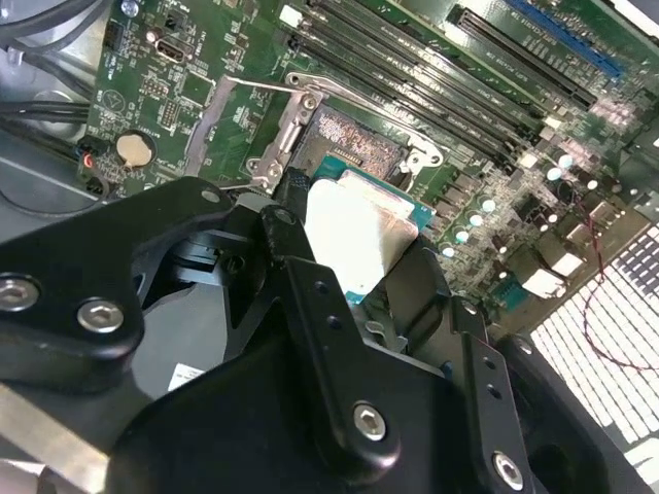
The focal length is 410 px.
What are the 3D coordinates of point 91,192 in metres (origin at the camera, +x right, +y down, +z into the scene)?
(-0.146, -0.032, 0.250)

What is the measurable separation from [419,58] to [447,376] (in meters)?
0.175

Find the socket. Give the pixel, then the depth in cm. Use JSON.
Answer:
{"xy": [355, 144], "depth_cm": 23.6}

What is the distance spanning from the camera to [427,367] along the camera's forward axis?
9.4 cm

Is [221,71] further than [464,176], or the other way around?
[464,176]

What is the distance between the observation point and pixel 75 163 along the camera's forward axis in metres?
0.263

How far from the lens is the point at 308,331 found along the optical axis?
0.239 feet

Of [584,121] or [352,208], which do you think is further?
[584,121]

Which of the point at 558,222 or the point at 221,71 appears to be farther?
the point at 558,222

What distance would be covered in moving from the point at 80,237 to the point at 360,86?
0.183 m

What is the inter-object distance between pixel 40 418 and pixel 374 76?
209 millimetres

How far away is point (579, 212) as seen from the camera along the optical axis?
0.255 meters

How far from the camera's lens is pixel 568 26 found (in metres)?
0.182

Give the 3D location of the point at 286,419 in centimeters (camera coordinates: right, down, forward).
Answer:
(-0.6, 2.7, 6.4)

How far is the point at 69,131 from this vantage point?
0.254m

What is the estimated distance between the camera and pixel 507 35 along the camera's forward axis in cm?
20.2

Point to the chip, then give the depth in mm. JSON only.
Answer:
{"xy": [355, 232], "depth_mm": 144}

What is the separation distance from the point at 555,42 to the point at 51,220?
0.286 meters

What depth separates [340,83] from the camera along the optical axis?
22.1 centimetres
